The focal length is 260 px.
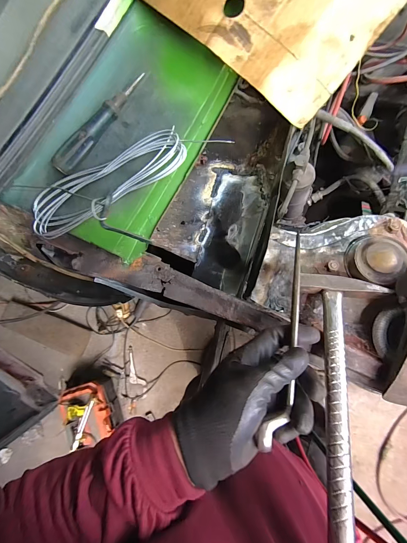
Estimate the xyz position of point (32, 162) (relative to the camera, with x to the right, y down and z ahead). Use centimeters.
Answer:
(-21.6, -13.8, 33.2)

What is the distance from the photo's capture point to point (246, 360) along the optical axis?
0.263 m

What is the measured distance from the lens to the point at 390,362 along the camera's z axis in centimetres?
30.9

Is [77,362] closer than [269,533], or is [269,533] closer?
[269,533]

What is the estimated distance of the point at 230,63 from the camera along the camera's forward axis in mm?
298

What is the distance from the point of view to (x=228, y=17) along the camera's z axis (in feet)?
0.949

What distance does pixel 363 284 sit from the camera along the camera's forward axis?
330 mm

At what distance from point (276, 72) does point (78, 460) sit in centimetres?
45.2

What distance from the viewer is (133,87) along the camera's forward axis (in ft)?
1.079

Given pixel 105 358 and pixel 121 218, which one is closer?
pixel 121 218

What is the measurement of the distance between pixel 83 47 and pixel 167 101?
0.115 metres

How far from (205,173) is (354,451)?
4.902ft

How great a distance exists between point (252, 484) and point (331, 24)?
0.516 meters

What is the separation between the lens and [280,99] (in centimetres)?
30.3

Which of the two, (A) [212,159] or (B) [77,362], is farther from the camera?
(B) [77,362]

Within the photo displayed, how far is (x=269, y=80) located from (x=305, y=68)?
1.55 inches

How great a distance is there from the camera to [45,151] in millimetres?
332

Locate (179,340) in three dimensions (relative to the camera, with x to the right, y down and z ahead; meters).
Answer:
(-0.126, 0.358, 1.358)

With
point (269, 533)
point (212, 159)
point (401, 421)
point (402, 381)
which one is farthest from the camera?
point (401, 421)

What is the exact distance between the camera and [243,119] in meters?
0.441

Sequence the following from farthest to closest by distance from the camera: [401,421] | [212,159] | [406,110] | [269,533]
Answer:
[401,421] → [406,110] → [212,159] → [269,533]

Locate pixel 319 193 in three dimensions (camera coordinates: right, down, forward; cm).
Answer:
(29.4, -19.8, 66.5)

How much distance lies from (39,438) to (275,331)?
61.24 inches
